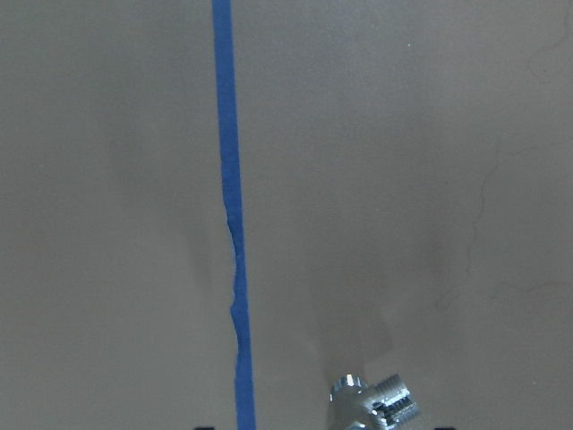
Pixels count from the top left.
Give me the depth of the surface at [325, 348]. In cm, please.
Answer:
Estimated at 21.9 cm.
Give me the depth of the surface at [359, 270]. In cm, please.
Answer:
Estimated at 21.7 cm.
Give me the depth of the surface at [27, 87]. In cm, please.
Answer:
Estimated at 22.5 cm.
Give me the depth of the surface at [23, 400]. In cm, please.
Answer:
Estimated at 22.9 cm.
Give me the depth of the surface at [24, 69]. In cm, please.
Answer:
Estimated at 22.4 cm.
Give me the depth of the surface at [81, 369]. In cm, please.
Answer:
Estimated at 22.7 cm.
